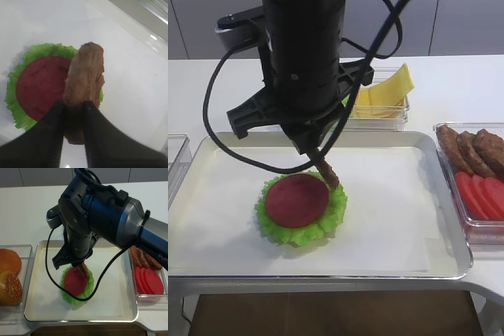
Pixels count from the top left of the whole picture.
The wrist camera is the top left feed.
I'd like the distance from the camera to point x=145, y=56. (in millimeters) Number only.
250
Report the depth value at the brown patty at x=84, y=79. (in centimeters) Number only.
11.5
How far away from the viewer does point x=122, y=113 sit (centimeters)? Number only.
25.2
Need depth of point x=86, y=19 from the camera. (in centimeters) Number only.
23.1
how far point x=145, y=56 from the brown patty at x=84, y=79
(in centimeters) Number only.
16.4
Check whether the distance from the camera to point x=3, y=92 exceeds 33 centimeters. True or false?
False.
